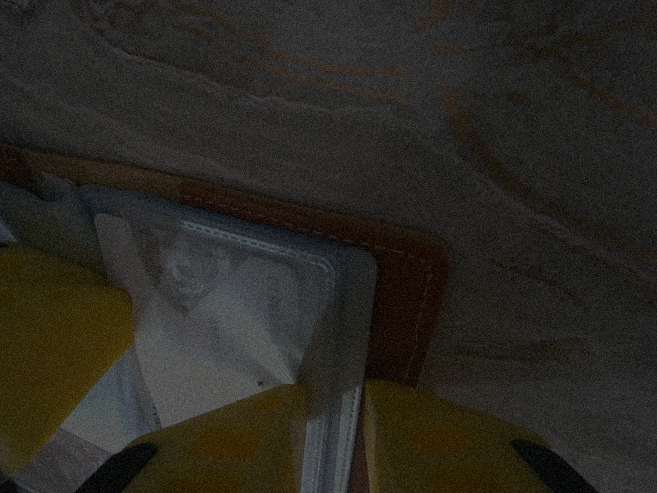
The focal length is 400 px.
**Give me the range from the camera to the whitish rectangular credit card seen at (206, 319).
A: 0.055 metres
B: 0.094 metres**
B

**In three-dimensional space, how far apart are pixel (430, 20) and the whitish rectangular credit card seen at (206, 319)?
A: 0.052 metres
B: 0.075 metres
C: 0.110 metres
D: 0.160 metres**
B

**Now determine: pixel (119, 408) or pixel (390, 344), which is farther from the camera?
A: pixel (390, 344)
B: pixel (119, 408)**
B

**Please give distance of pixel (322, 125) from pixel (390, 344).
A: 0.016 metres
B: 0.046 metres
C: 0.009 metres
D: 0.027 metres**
B

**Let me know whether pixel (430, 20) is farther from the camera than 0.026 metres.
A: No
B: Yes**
B

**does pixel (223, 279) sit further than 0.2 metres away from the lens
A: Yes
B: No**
B

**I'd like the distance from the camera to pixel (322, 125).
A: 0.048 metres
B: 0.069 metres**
B

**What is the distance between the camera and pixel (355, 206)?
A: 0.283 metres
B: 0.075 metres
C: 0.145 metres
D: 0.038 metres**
B

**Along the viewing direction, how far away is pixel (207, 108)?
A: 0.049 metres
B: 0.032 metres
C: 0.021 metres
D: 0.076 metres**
D

